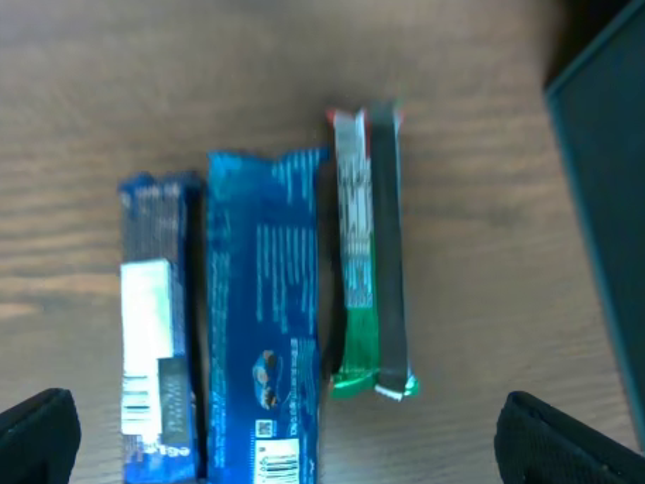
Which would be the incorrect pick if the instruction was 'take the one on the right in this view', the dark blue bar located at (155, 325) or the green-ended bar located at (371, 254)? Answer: The dark blue bar
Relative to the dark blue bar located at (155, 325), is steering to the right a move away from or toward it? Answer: Away from
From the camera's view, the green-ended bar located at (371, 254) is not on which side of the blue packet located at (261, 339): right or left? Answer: Left
